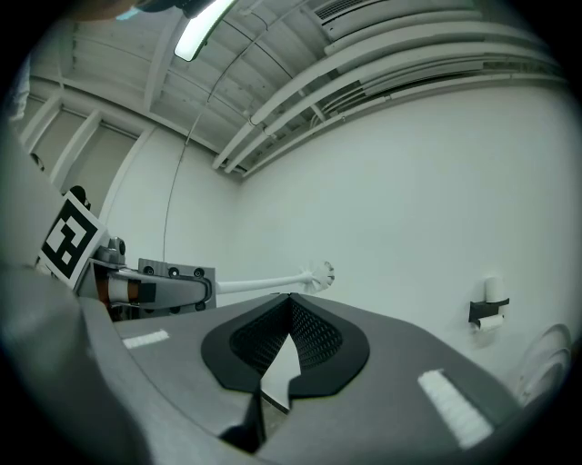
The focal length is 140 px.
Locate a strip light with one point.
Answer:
(205,24)

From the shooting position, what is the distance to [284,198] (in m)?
1.231

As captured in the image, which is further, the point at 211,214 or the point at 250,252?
the point at 211,214

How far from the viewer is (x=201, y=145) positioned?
5.224 feet

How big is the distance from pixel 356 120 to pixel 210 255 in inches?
83.56

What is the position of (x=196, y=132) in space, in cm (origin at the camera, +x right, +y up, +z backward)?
(-120.3, 125.1, -133.8)

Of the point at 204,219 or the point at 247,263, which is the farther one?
the point at 204,219

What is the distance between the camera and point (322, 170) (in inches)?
39.95

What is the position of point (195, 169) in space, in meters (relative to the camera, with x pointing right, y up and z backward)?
(-1.268, 0.806, -1.540)

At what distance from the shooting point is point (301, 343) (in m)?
0.085

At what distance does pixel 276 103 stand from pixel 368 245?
1.256 meters

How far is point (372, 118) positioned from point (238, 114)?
4.700ft

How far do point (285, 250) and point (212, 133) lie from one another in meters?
1.841

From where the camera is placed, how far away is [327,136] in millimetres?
1067

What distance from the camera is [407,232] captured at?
1.821ft

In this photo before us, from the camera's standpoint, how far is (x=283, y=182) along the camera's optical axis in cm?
130.7

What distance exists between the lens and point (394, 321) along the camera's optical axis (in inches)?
2.35

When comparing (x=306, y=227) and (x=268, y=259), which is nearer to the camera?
(x=306, y=227)
